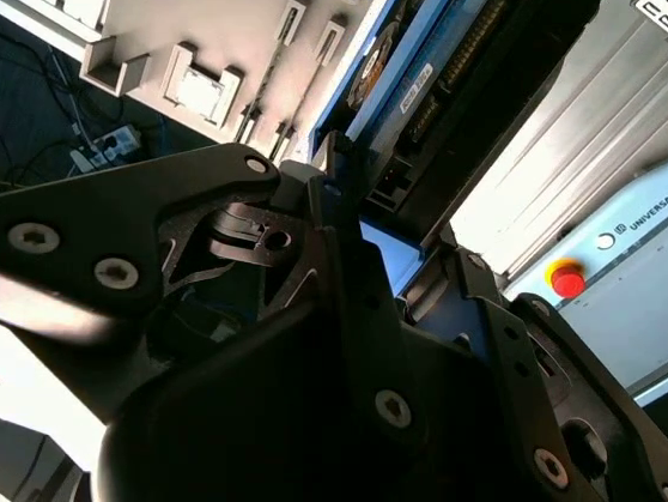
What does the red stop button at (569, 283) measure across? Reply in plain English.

Looks like 3.0 centimetres.

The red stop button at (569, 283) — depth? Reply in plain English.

Maybe 44.8 centimetres.

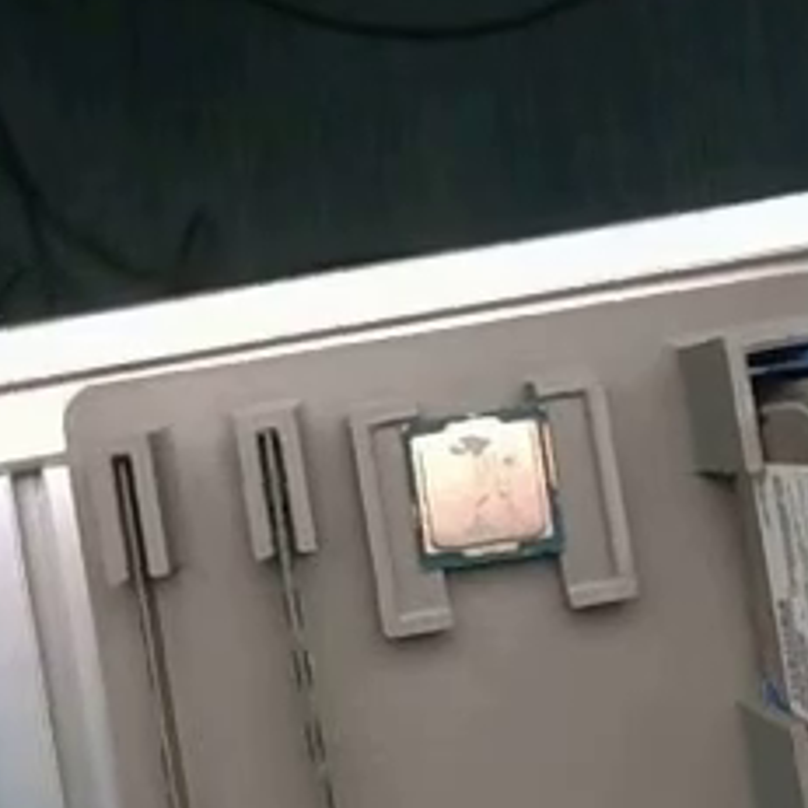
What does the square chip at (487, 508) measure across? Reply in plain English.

Looks like 3.3 centimetres.

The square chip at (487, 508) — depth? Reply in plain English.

Maybe 34.8 centimetres.

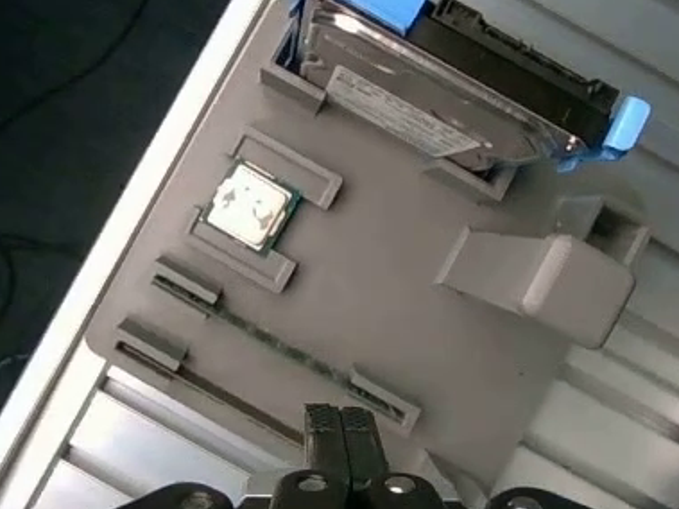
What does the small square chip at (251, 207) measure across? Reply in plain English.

Looks like 3.7 centimetres.

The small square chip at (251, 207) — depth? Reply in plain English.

Maybe 34.8 centimetres.

